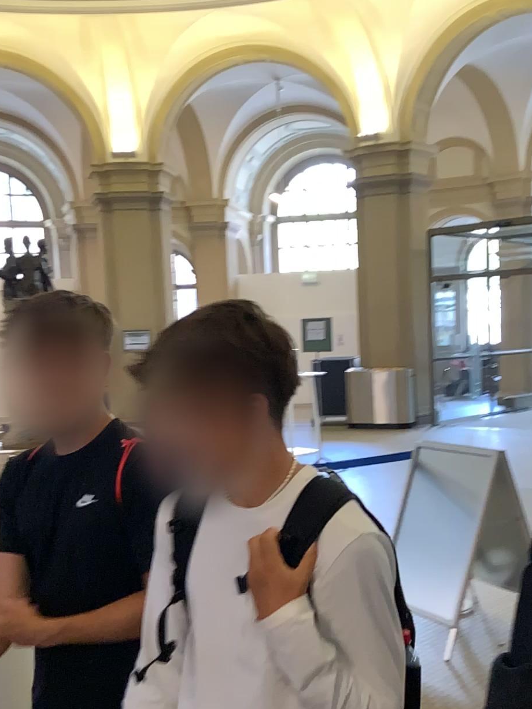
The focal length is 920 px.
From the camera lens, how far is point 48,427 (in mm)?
1915

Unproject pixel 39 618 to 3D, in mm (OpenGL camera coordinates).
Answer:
(-442, -517, -1807)

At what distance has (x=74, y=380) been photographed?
1842 mm

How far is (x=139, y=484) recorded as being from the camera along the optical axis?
182 centimetres

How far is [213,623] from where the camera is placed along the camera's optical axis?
4.81 feet

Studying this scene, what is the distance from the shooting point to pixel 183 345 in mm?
1337

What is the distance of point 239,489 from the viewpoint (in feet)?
4.78

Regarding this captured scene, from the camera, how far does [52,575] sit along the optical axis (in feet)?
6.20

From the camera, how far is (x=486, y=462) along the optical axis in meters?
4.66

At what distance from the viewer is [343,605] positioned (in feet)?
4.31

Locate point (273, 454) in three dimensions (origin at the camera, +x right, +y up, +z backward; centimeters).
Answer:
(1, -16, -145)

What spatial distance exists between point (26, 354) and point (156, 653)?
63cm

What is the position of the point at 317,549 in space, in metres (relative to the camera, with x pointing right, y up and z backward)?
(0.07, -0.29, -1.34)
